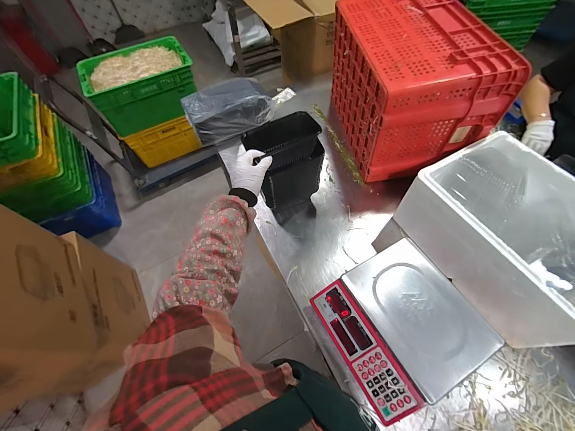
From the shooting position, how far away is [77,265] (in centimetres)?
109.7

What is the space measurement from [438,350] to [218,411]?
1.669 feet

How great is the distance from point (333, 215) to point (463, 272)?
38.5cm

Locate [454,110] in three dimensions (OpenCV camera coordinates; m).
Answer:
(0.431, -0.271, 0.649)

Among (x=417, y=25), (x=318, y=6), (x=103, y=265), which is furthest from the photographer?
(x=103, y=265)

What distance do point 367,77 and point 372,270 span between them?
0.530 metres

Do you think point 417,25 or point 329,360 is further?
point 417,25

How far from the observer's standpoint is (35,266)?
84.6cm

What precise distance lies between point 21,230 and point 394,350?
1.214 m

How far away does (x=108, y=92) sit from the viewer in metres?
1.389

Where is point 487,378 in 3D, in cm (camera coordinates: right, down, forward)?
(47.1, 38.5, 59.4)

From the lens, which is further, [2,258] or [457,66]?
[2,258]

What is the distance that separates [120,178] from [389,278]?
213.5 centimetres

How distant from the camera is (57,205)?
1443 millimetres

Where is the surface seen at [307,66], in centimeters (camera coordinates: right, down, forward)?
(9.7, -72.7, 123.1)

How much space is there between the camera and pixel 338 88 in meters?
1.028

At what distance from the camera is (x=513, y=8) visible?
152.7 cm

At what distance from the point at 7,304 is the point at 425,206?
3.785ft

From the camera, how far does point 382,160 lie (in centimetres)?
79.7

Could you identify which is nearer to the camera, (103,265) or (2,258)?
(2,258)

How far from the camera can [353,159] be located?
3.119ft

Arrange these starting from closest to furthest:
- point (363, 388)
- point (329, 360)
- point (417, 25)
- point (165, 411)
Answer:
point (165, 411)
point (363, 388)
point (329, 360)
point (417, 25)

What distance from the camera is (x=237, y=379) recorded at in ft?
0.860
